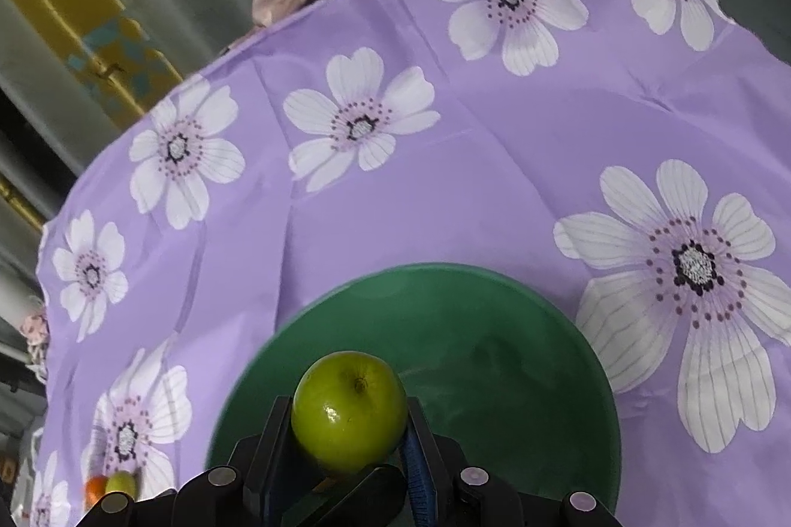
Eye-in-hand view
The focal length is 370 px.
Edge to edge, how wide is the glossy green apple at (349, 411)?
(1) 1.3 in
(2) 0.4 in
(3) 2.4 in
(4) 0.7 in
1
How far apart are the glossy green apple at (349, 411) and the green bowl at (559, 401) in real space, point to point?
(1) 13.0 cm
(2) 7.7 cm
1
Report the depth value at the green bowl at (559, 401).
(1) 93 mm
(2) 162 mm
2
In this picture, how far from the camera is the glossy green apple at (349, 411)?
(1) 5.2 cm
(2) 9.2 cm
2
